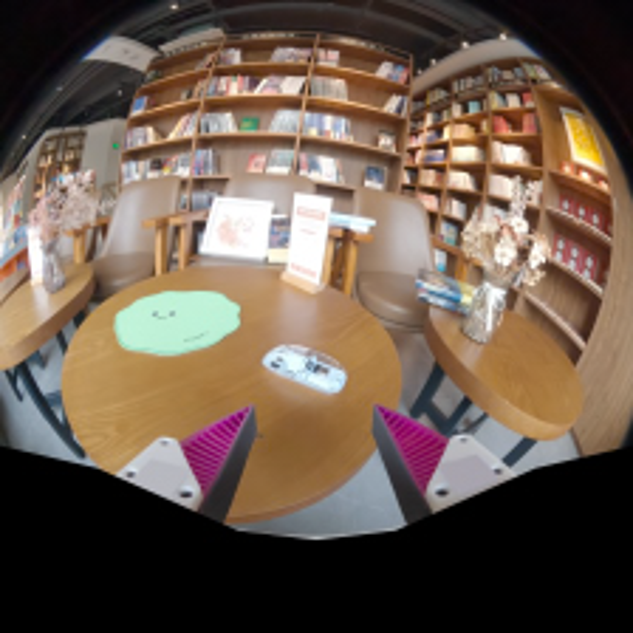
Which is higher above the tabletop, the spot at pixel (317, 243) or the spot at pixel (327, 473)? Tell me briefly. It's the spot at pixel (317, 243).
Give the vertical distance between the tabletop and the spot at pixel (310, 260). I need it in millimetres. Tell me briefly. Its height is 67 mm.
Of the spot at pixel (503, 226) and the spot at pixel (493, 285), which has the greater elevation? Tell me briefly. The spot at pixel (503, 226) is higher.
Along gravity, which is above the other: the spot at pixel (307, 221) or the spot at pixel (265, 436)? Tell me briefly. It's the spot at pixel (307, 221).
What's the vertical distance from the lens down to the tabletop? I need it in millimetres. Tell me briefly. The camera is at 233 mm.
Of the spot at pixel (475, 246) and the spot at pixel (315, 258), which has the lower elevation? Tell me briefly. It's the spot at pixel (315, 258).
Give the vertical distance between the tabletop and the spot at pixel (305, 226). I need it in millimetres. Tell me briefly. Its height is 144 mm.
